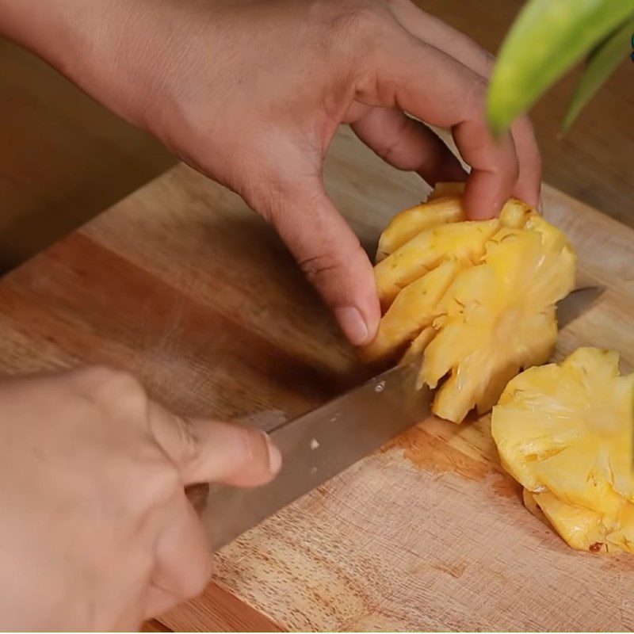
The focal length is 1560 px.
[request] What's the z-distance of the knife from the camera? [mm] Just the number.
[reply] 599
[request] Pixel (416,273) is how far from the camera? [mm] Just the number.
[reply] 624
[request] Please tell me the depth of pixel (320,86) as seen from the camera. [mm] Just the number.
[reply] 618
